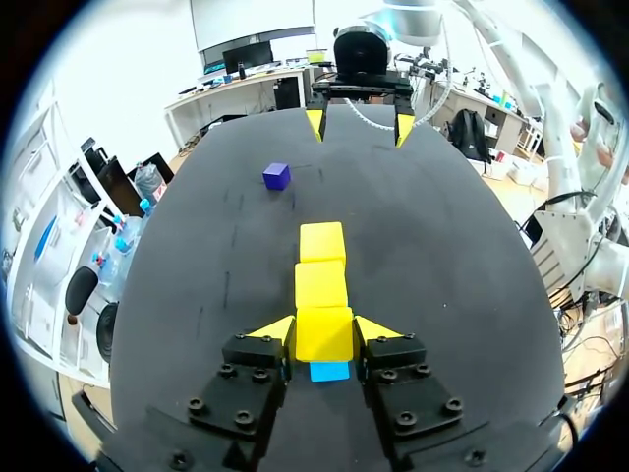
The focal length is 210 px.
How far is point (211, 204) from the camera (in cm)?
30.8
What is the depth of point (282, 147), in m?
0.401
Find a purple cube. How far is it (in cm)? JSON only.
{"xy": [275, 174], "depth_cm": 29.1}
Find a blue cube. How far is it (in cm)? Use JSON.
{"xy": [330, 372], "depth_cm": 13.9}
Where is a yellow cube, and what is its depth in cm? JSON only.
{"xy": [324, 333], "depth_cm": 10.0}
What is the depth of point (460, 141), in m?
1.324
